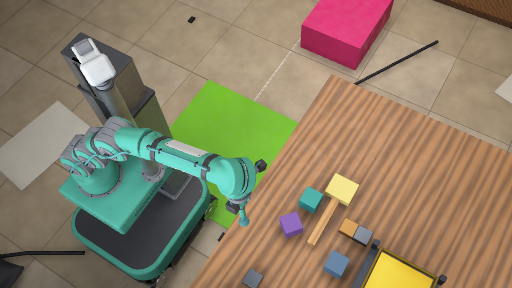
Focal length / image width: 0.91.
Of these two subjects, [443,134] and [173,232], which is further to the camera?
[173,232]

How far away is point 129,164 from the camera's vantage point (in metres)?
1.802

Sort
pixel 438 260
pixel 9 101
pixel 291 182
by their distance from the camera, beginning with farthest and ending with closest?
pixel 9 101 → pixel 291 182 → pixel 438 260

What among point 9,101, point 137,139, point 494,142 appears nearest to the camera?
point 137,139

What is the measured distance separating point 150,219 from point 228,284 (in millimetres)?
782

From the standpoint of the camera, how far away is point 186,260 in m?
2.300

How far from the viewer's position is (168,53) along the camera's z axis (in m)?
2.964

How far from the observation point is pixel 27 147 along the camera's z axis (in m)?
2.653

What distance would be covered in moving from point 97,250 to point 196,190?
1.664 ft

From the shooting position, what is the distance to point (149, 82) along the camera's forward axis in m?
2.856

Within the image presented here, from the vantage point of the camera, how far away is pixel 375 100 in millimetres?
1783

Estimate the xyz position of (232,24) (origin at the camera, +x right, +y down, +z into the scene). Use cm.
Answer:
(-15.3, -78.0, 306.3)

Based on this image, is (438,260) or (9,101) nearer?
(438,260)

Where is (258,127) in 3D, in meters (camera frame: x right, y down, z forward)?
(0.014, -0.093, 2.649)

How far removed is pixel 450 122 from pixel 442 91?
0.700ft

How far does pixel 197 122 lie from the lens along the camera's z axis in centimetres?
268.3

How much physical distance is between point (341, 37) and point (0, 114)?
2.057 metres

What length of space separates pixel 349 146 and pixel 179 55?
1607mm

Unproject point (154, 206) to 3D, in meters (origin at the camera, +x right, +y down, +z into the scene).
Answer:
(-0.468, 0.288, 2.163)

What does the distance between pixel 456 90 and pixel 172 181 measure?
1.737 meters

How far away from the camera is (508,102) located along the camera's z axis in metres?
2.674

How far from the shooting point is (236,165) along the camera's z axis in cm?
108.6

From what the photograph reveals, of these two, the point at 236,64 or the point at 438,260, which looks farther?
the point at 236,64
